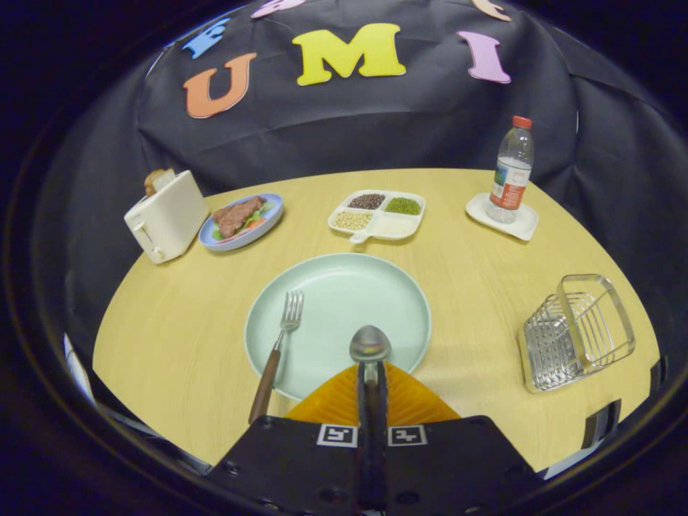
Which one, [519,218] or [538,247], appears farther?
[519,218]

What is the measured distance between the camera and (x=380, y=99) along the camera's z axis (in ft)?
1.853

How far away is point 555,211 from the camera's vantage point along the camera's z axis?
35.1 cm

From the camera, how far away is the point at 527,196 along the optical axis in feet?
1.369

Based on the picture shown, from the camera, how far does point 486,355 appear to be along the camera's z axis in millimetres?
186

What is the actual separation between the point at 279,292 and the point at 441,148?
2.436 feet

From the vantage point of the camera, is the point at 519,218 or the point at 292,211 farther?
the point at 292,211

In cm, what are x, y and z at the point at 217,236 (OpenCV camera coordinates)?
(-27.0, -5.3, 43.3)

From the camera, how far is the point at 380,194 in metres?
0.473

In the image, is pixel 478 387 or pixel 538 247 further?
pixel 538 247

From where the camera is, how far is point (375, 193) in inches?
18.94

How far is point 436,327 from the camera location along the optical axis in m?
0.230

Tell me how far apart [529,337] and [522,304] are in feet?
0.232

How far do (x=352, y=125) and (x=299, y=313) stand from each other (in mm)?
684

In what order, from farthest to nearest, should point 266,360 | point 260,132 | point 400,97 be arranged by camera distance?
point 260,132 → point 400,97 → point 266,360

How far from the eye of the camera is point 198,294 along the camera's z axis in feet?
1.095

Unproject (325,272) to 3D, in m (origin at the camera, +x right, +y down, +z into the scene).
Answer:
(-0.025, 0.023, 0.313)

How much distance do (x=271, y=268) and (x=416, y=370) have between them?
0.887 feet

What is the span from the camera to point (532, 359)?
147mm

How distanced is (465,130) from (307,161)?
567 millimetres

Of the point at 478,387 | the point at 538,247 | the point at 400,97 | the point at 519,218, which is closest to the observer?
the point at 478,387

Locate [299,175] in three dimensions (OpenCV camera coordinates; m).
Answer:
(-0.166, -0.336, 0.767)

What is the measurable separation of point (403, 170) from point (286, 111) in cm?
46.6
